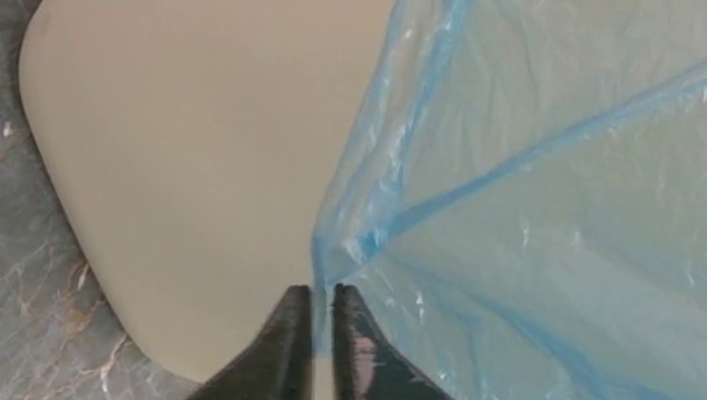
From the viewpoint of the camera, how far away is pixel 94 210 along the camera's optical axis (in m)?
0.244

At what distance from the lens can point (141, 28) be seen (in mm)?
207

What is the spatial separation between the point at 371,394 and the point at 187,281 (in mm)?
163

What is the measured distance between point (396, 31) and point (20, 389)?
0.187 metres

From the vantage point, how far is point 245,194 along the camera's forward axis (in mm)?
200

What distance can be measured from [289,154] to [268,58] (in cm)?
2.5

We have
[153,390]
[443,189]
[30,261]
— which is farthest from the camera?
[153,390]

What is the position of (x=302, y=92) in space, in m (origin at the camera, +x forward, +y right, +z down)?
(0.178, -0.013, -0.027)

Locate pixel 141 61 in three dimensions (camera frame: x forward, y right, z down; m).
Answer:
(0.205, -0.062, -0.040)

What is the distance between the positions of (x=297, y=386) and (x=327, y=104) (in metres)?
0.097

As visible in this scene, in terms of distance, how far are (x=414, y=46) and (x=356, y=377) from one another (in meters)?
0.093

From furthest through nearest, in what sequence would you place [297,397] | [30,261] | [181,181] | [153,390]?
[153,390]
[30,261]
[181,181]
[297,397]

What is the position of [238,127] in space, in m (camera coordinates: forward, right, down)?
(0.192, -0.031, -0.020)

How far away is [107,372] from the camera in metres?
0.283

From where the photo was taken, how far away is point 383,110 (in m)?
0.165

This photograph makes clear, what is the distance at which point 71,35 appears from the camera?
220 mm

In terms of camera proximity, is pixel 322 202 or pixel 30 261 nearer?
pixel 322 202

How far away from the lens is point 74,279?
0.875ft

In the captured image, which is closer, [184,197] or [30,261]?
[184,197]

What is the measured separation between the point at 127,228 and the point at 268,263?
0.200ft

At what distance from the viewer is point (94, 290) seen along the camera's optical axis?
0.276 meters

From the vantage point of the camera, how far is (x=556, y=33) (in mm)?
160

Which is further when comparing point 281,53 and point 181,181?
point 181,181
